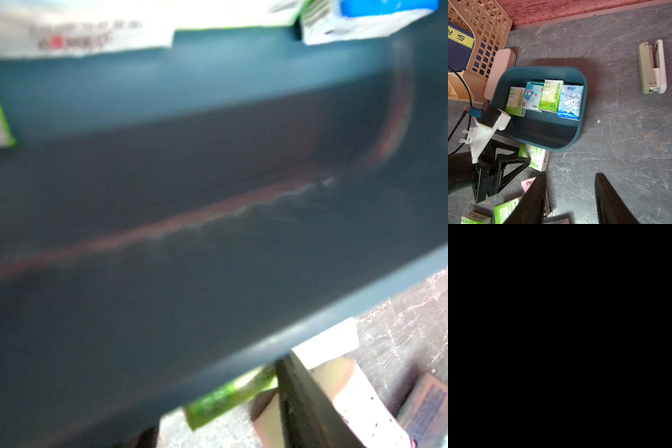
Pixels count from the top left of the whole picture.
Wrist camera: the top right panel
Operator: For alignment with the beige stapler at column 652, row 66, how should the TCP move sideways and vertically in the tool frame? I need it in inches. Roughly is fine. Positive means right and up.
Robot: (6, 2)
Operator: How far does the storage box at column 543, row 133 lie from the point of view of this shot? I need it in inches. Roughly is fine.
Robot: 13
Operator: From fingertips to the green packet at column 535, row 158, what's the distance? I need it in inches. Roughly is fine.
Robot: 8
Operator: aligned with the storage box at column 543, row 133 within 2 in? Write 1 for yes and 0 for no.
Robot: 0
